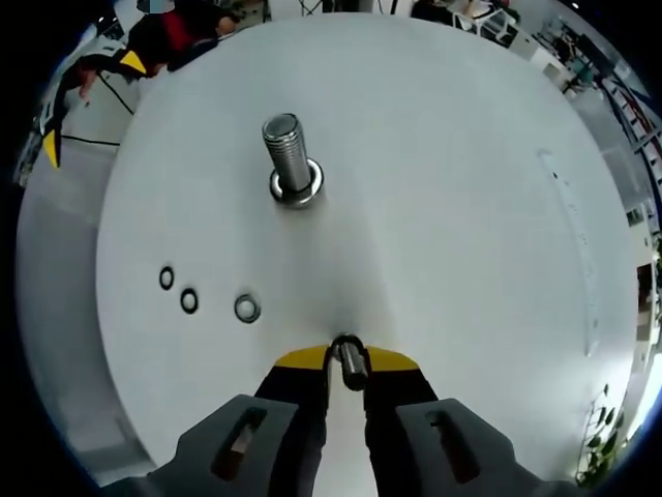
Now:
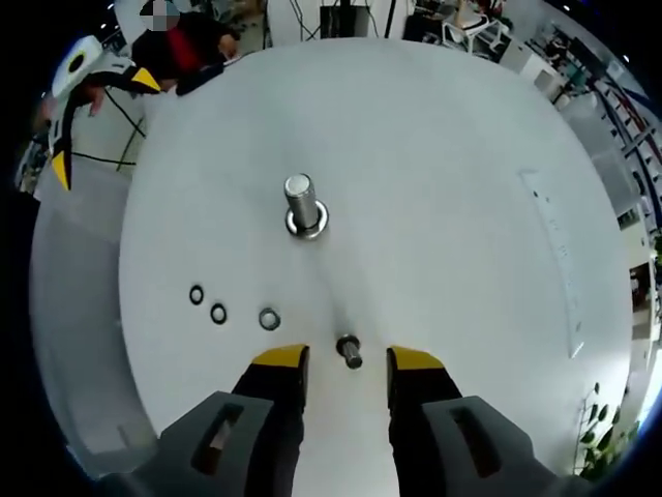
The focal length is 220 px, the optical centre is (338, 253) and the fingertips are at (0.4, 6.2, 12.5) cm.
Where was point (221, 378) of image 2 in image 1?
[195, 376]
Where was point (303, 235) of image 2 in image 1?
[291, 201]
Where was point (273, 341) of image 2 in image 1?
[252, 336]
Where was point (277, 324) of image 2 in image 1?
[255, 315]
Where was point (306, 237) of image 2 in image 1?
[295, 203]
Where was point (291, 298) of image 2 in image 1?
[271, 282]
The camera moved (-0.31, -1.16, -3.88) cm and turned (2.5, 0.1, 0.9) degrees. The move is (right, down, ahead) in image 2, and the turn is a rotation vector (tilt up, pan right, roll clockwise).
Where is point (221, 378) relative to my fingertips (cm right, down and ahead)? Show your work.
In image 1: (195, 376)
Lens distortion: too large to triangulate
Depth by eye ≈ 15.6 cm
Right of the camera ≈ -10.6 cm
Down from the camera ≈ 11.3 cm
Offset = (right, down, depth) - fingertips = (-10.6, 11.3, 15.6) - (0.4, 6.2, 12.5) = (-11.0, 5.1, 3.1) cm
Between the fingers? no
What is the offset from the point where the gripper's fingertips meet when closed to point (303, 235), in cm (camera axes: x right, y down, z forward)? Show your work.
In image 1: (291, 201)
Lens distortion: small
With the camera's turn undone = (291, 201) rotated by (-2.5, -0.1, -0.9) degrees = (290, 212)
Parallax in y = 212 - 235 = -23 px
Pixels from centre = 212 - 253 = -41 px
Depth = (focal length * move down - pixels from centre * move ahead) / parallax = (220 * (-1.16) - (-41) * (-3.88)) / (-23) = (-255.2 - 159.08) / (-23) = -414.28 / (-23) = 18.0 cm
Right of the camera = (x - centre x) * depth / focal length = (303 - 338) * 18.0 / 220 = -2.9 cm
Down from the camera = (y - centre y) * depth / focal length = (235 - 253) * 18.0 / 220 = -1.5 cm
Offset = (right, down, depth) - fingertips = (-2.9, -1.5, 18.0) - (0.4, 6.2, 12.5) = (-3.3, -7.7, 5.5) cm
Between the fingers? no
